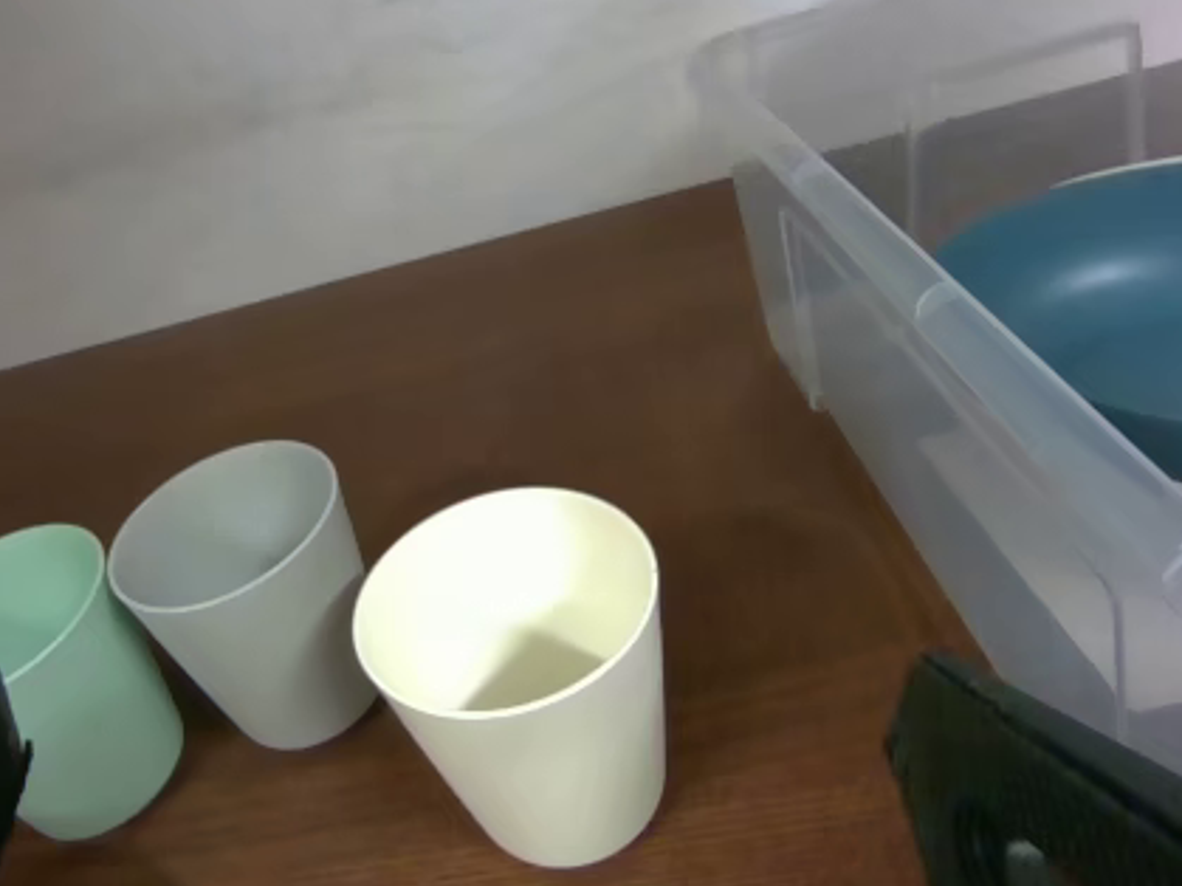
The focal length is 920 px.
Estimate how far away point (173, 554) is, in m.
0.307
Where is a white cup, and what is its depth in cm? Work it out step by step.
Position in the image: (232, 548)
Opposite edges: (175, 476), (373, 692)
Size in the image = √((373 - 175)² + (692 - 476)²) = 293 px
True size ≈ 9.9 cm
Distance = focal length × true size / size in the image = 920 × 9.9 / 293 = 31.1 cm
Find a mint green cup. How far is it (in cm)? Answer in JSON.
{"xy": [15, 608], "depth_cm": 32.1}
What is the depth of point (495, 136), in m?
0.592
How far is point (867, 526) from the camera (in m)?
0.324
